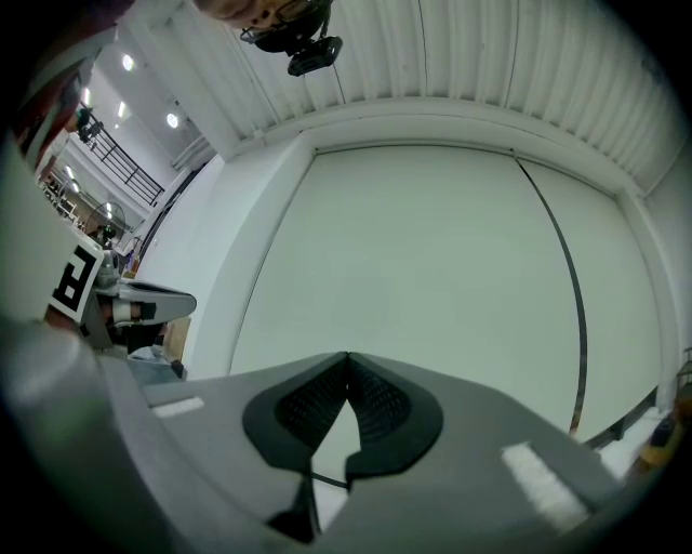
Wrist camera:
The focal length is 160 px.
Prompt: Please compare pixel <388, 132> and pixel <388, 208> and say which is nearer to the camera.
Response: pixel <388, 208>

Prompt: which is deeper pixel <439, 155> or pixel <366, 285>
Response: pixel <439, 155>

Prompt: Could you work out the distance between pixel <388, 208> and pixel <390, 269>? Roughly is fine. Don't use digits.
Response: fourteen inches

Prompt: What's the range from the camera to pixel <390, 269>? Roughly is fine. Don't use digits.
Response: twenty-six inches

